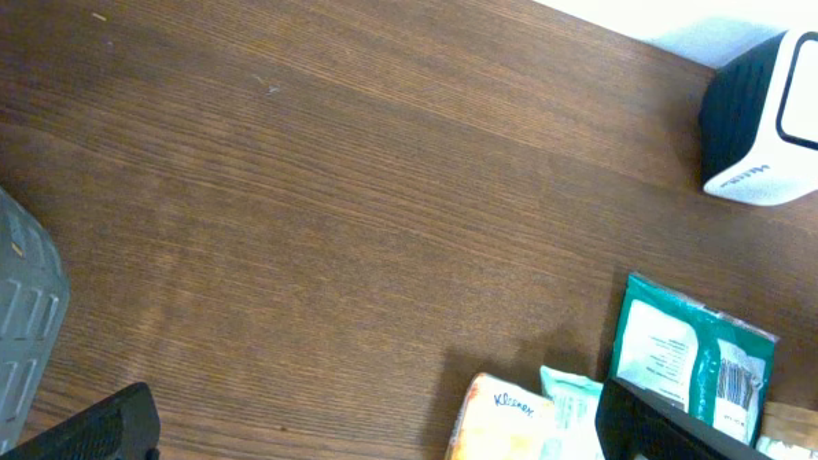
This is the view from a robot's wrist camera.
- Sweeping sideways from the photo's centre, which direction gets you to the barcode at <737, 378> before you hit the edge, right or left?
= right
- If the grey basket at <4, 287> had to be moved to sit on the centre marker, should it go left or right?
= right
